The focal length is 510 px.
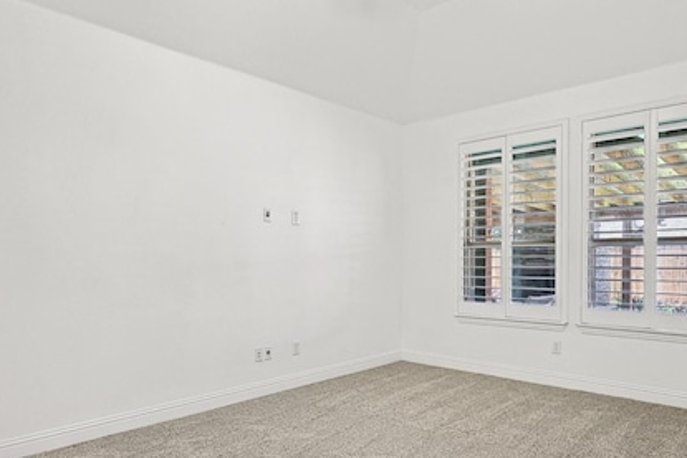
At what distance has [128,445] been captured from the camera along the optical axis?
3.24m

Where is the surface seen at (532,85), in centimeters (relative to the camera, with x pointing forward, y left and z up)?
(469, -174, 132)

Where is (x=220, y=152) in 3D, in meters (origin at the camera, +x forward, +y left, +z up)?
(4.18, 0.95, 0.59)

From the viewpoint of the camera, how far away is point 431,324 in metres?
5.49

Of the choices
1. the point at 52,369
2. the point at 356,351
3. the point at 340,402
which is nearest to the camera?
the point at 52,369

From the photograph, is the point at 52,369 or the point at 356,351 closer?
the point at 52,369

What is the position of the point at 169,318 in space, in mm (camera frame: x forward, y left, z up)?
(3817, 1255, -661)

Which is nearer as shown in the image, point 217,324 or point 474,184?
point 217,324

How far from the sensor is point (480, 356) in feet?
16.5

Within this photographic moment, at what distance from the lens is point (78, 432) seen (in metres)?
3.33

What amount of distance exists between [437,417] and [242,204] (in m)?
2.29

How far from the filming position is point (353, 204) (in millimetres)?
5261

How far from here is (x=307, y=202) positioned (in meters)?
4.80

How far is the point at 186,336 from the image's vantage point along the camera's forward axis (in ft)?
12.8

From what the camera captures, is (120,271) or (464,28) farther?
(464,28)

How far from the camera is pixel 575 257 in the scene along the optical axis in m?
4.42

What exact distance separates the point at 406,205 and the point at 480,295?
1.35 metres

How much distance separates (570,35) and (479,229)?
1939 millimetres

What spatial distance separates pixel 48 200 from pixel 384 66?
3.11 metres

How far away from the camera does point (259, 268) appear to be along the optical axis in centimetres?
439

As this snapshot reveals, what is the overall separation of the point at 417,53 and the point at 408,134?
1.02 m

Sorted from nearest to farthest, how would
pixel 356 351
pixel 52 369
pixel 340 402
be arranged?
pixel 52 369, pixel 340 402, pixel 356 351

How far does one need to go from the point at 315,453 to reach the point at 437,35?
3.75m
